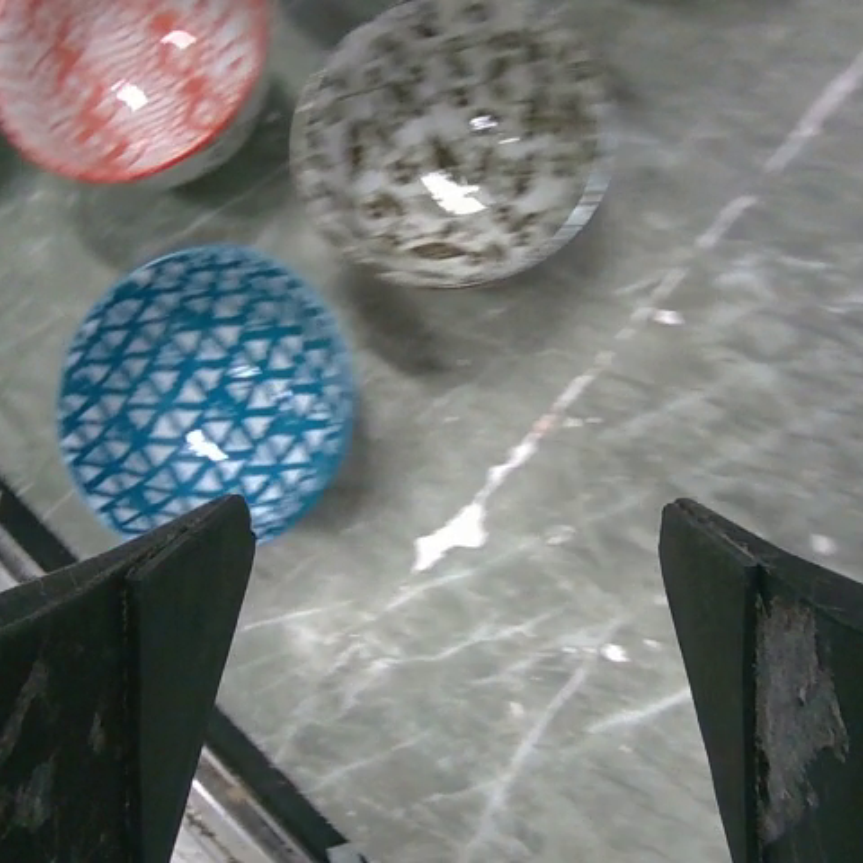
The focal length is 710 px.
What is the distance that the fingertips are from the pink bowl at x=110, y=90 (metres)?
0.297
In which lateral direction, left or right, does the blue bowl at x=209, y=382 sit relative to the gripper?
left
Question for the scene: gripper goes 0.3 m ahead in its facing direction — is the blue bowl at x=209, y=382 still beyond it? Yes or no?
No
